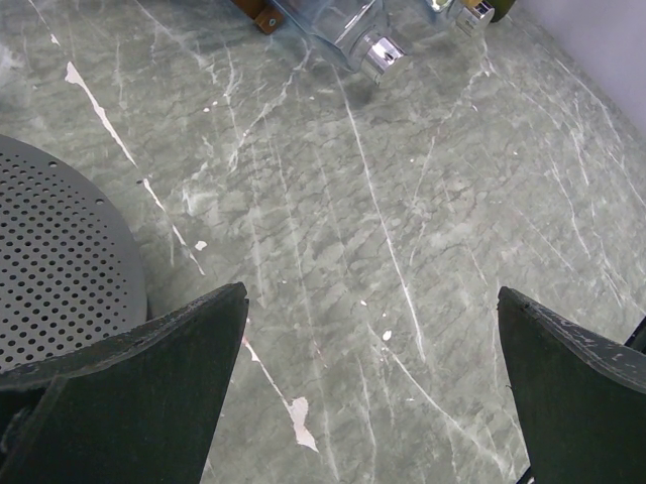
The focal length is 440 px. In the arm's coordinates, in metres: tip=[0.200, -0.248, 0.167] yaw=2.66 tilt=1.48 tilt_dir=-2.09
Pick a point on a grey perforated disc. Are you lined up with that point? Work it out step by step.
Grey perforated disc: pixel (51, 269)
Going straight down, the gripper lands at: (282, 398)
Error right in the image ~ -0.121 m
Error up in the image ~ 0.028 m
Image right, in the arm's axes = (cos(yaw), sin(yaw)) = (cos(2.66), sin(2.66)) = (-0.886, 0.463)
Image up, in the arm's axes = (-sin(yaw), cos(yaw)) = (-0.463, -0.886)
Move = error right * image right + error up * image up = -0.121 * (-0.886, 0.463) + 0.028 * (-0.463, -0.886) = (0.094, -0.081) m
New position = tip + move = (0.200, -0.248) + (0.094, -0.081) = (0.294, -0.329) m
Distance to move = sqrt(0.094**2 + (-0.081)**2) = 0.124 m
Lined up (within 0.02 m)? 0.124 >= 0.02, so no
